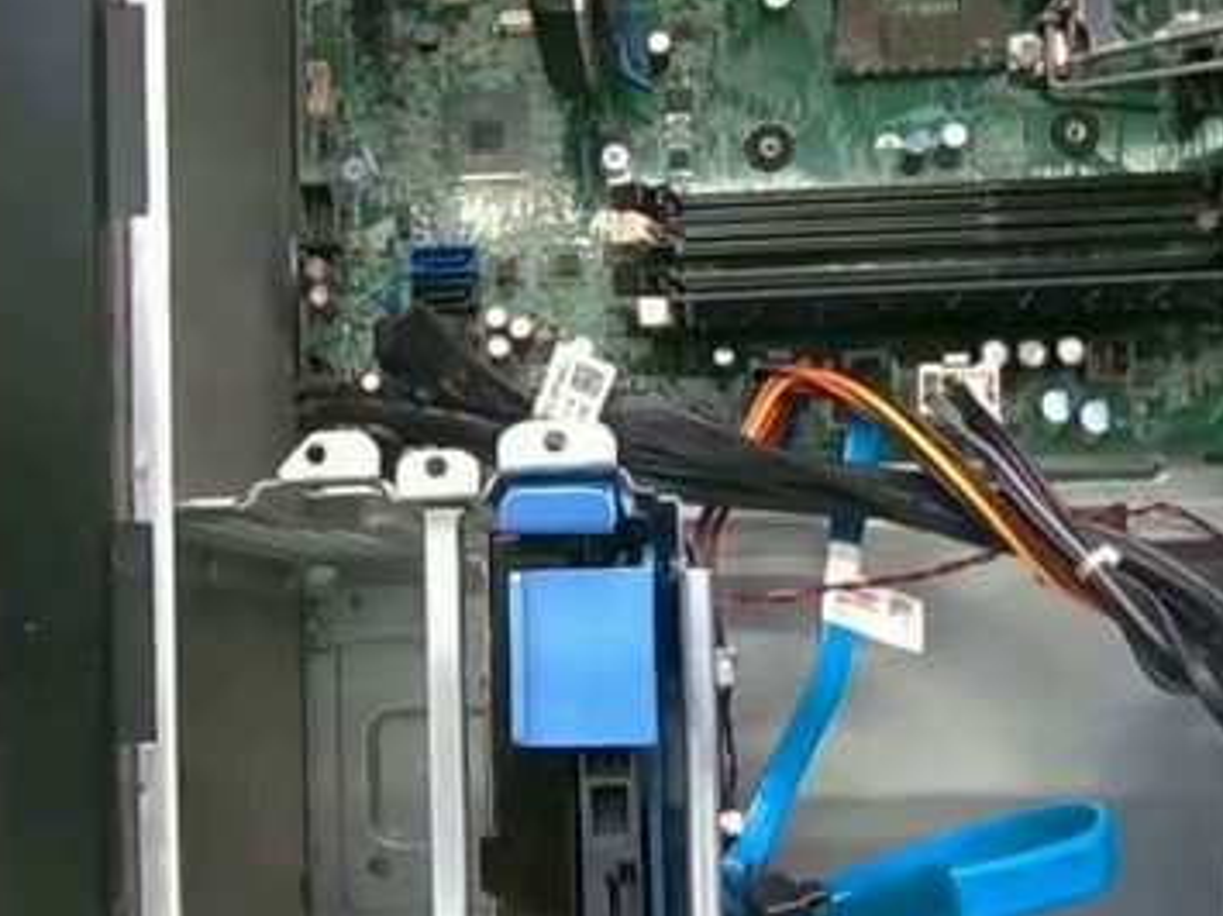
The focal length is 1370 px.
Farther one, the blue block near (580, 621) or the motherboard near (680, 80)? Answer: The motherboard, by depth.
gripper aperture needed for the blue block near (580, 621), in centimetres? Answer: Best guess: 2.1 cm.
